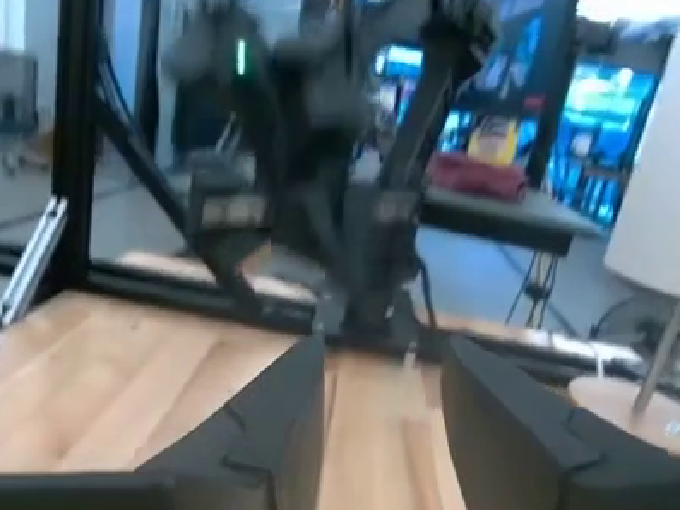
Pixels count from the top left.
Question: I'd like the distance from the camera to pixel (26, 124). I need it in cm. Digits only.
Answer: 390.2

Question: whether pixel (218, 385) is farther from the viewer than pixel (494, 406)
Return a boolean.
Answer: true

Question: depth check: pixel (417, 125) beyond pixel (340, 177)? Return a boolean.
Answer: true

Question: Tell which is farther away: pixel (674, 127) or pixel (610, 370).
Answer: pixel (610, 370)

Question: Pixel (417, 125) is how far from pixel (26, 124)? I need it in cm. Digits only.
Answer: 412.5

